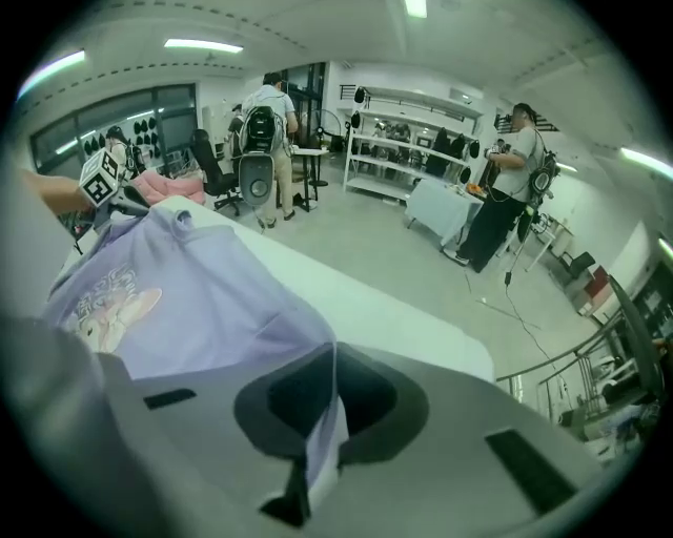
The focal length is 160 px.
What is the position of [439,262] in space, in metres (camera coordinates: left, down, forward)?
(-1.118, -0.048, 1.526)

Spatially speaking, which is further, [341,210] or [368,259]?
[341,210]

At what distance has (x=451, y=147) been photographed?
5.464 feet

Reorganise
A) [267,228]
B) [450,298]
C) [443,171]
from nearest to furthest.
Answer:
1. [450,298]
2. [267,228]
3. [443,171]

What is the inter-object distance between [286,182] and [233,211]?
36.78 inches

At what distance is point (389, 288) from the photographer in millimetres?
1227

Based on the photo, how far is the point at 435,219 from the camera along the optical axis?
1536mm

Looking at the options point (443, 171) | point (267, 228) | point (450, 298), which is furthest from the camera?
point (443, 171)

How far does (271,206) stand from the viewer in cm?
166.7

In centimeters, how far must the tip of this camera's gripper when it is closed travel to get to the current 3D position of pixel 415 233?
213.2

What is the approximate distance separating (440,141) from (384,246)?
6.705 ft

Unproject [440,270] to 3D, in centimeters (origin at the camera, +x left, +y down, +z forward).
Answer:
(-106.2, 4.0, 143.1)

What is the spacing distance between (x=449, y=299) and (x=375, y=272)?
27.13 inches

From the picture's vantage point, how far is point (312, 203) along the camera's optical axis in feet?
7.163

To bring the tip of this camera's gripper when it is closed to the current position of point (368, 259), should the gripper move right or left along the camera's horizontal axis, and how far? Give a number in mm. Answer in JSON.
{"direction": "right", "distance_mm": 325}

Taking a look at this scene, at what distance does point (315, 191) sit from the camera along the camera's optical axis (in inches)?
89.13

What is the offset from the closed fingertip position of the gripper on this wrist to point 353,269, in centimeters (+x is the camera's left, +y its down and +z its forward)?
(-17.1, -2.8, 124.5)

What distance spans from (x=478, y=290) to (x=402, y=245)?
3.102 feet

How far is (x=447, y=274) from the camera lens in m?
1.396

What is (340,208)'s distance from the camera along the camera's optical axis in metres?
2.218

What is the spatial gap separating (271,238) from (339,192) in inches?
66.71

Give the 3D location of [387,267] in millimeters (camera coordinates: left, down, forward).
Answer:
(-480, 8, 1404)

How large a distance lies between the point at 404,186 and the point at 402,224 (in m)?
1.481

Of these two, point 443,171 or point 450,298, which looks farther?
point 443,171

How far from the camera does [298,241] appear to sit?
1570 millimetres

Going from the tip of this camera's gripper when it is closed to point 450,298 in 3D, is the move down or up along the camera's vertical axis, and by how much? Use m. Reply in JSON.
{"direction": "down", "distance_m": 0.227}
